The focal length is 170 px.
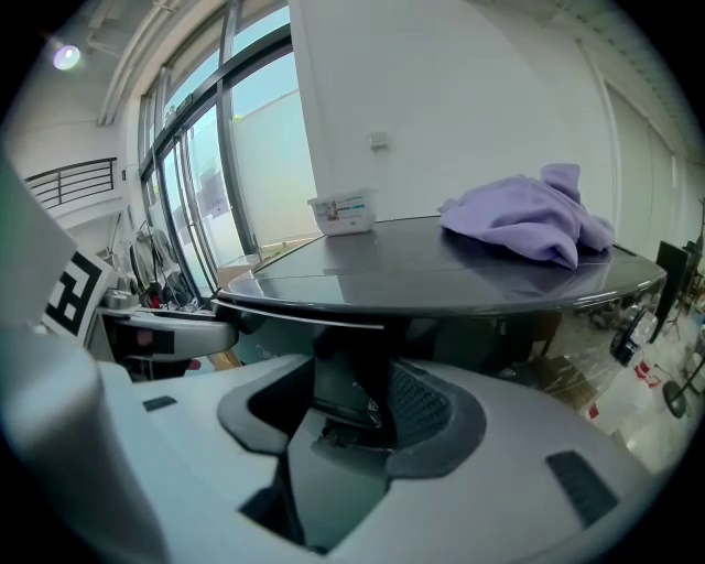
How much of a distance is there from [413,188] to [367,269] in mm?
802

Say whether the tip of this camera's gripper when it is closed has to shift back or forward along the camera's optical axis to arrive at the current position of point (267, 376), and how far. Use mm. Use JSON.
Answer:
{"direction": "back", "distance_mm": 46}

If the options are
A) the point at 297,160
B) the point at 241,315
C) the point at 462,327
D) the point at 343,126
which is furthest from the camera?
the point at 297,160

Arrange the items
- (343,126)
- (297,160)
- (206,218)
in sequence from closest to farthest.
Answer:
1. (343,126)
2. (297,160)
3. (206,218)

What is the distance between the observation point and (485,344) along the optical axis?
0.077 metres

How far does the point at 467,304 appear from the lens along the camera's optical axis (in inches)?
3.19

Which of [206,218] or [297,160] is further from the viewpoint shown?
[206,218]

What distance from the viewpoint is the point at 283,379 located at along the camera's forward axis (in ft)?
0.210

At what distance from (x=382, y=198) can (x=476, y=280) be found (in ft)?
2.658

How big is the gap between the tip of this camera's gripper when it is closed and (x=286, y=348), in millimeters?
42

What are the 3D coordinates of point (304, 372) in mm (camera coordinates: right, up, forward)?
(-24, -52, 78)

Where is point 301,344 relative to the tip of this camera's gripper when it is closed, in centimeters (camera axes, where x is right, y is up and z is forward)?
(-2.8, 0.5, 0.2)

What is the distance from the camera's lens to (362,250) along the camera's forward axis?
0.588ft

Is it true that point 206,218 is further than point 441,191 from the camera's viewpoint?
Yes

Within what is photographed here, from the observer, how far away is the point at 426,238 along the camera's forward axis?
18.7cm

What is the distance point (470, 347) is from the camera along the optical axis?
80 millimetres

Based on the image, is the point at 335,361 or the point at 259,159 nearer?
the point at 335,361

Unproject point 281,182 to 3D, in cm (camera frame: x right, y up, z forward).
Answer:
(-53.2, 71.5, 111.8)

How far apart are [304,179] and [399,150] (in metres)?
0.692

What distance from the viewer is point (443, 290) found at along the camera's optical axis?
0.098 metres

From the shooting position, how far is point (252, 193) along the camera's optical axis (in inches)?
47.82

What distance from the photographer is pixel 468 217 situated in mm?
162

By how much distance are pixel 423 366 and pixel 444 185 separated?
0.899 meters

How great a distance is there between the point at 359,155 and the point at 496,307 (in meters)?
0.909

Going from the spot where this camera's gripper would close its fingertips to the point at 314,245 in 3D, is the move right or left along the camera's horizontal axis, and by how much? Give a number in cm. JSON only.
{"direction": "left", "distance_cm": 5.4}

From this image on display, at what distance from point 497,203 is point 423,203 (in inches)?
28.74

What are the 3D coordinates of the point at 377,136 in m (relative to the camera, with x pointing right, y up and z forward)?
(0.131, 0.691, 0.671)
